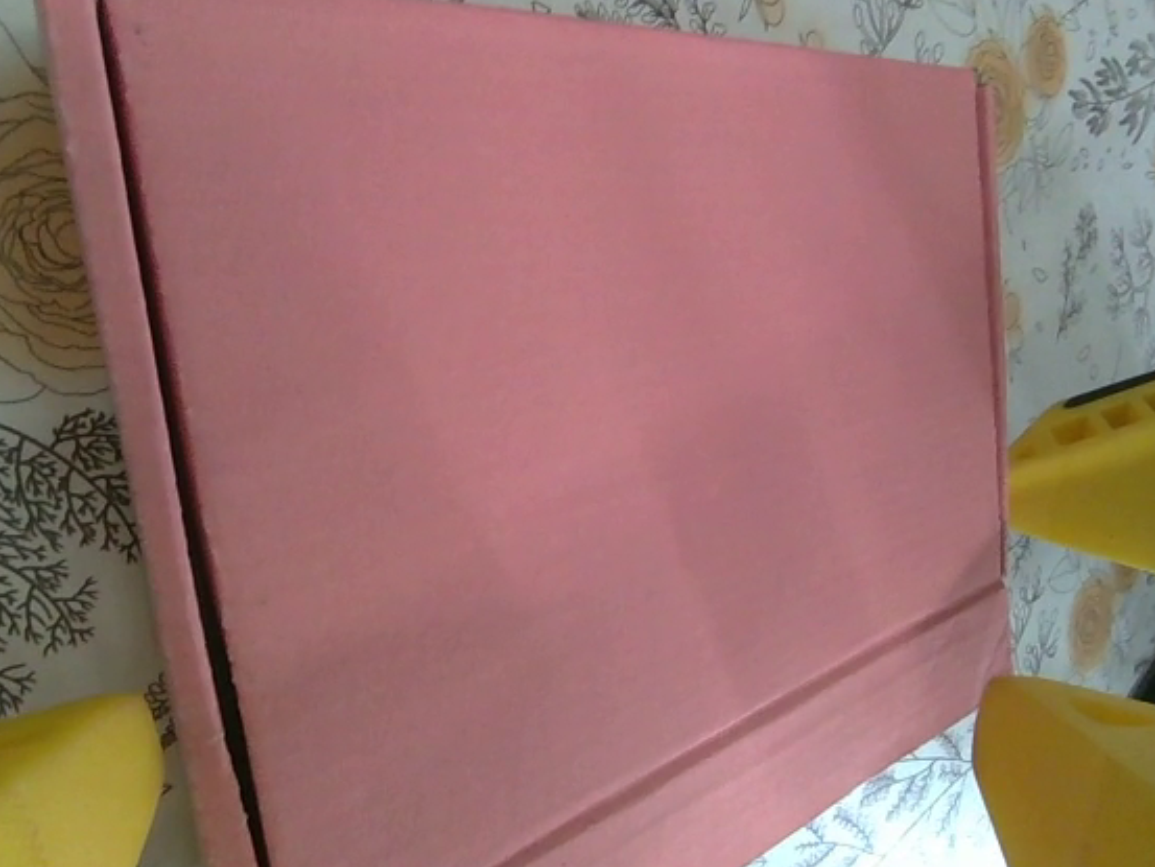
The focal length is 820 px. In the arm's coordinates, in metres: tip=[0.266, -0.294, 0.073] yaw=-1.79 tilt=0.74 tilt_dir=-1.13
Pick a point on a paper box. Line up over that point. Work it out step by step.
Paper box: pixel (554, 352)
Where the gripper would land: (439, 662)
Error right in the image: about 0.021 m
Error up in the image: about 0.046 m
Image right, in the arm's axes = (cos(yaw), sin(yaw)) = (cos(-1.79), sin(-1.79)) = (-0.217, -0.976)
Image up, in the arm's axes = (-sin(yaw), cos(yaw)) = (0.976, -0.217)
Move = error right * image right + error up * image up = 0.021 * (-0.217, -0.976) + 0.046 * (0.976, -0.217) = (0.040, -0.030) m
Goal = tip + move = (0.266, -0.294) + (0.040, -0.030) = (0.306, -0.324) m
Distance to move = sqrt(0.040^2 + (-0.030)^2) = 0.050 m
Already lined up (within 0.02 m)? 0.050 >= 0.02, so no
